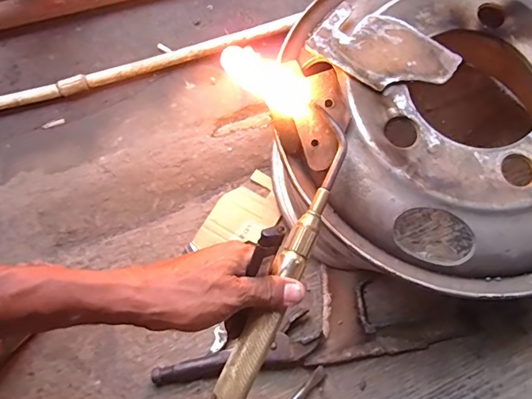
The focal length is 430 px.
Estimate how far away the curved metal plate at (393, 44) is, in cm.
47.2
